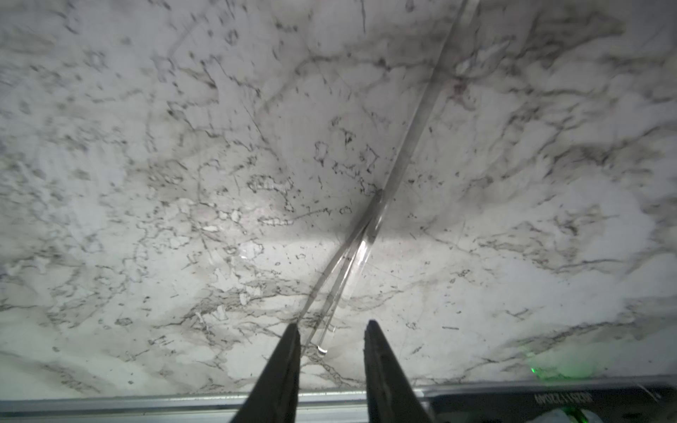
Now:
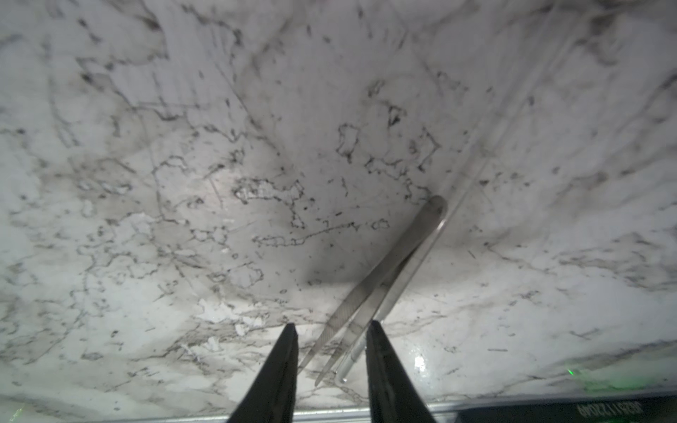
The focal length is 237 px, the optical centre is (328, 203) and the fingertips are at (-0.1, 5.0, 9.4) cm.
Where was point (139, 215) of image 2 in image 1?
[183, 199]
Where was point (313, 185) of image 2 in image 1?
[299, 180]
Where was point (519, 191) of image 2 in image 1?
[436, 188]
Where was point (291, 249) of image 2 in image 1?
[284, 227]
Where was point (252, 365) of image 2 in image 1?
[249, 336]
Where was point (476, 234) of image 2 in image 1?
[413, 220]
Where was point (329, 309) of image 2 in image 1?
[311, 282]
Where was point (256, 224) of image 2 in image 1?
[261, 207]
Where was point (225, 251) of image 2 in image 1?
[238, 228]
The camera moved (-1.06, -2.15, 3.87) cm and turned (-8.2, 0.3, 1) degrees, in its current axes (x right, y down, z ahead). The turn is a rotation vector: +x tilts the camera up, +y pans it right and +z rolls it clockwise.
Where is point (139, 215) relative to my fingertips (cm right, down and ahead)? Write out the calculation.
Same point in image 1: (183, 199)
Lens distortion: small
Corrected for the turn = (183, 199) rotated by (8.2, -0.3, -1) degrees = (179, 167)
Parallax in y = 167 - 215 = -48 px
Pixels from centre = 167 - 203 = -36 px
Depth = (focal length * move down - pixels from centre * move ahead) / parallax = (237 * (-2.15) - (-36) * 3.87) / (-48) = (-509.55 - (-139.32)) / (-48) = -370.23 / (-48) = 7.7 cm
Right of the camera = (x - centre x) * depth / focal length = (139 - 328) * 7.7 / 237 = -6.1 cm
Down from the camera = (y - centre y) * depth / focal length = (215 - 203) * 7.7 / 237 = 0.4 cm
From the fingertips = (right, down, depth) - fingertips = (-6.1, 0.4, 7.7) - (-0.1, 5.0, 9.4) = (-6.0, -4.6, -1.7) cm
Between the fingers? no
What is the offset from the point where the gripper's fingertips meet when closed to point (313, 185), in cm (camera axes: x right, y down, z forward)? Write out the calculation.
Same point in image 1: (299, 180)
Lens distortion: small
Corrected for the turn = (299, 180) rotated by (8.2, -0.3, -1) degrees = (296, 146)
Parallax in y = 146 - 185 = -39 px
Pixels from centre = 146 - 203 = -57 px
Depth = (focal length * move down - pixels from centre * move ahead) / parallax = (237 * (-2.15) - (-57) * 3.87) / (-39) = (-509.55 - (-220.59)) / (-39) = -288.96 / (-39) = 7.4 cm
Right of the camera = (x - centre x) * depth / focal length = (313 - 328) * 7.4 / 237 = -0.5 cm
Down from the camera = (y - centre y) * depth / focal length = (185 - 203) * 7.4 / 237 = -0.6 cm
From the fingertips = (right, down, depth) - fingertips = (-0.5, -0.6, 7.4) - (-0.1, 5.0, 9.4) = (-0.4, -5.6, -2.0) cm
Between the fingers? no
